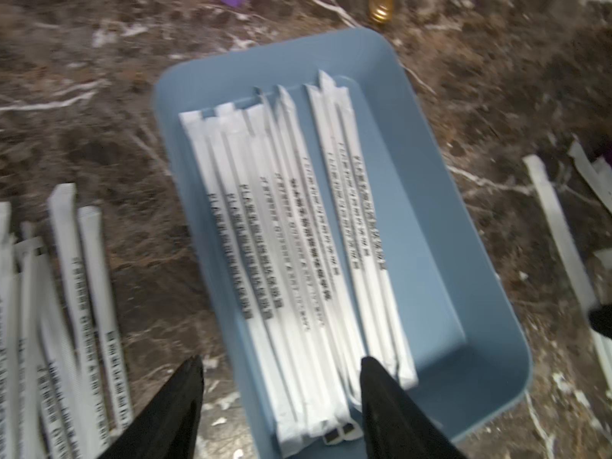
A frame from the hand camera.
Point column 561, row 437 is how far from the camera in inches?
9.2 inches

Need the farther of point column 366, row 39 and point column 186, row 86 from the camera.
point column 366, row 39

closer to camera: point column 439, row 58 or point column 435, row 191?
point column 435, row 191

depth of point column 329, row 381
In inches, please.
7.2 inches

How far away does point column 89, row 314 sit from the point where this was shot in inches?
6.3 inches

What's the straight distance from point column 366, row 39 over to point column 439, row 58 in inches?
4.5 inches

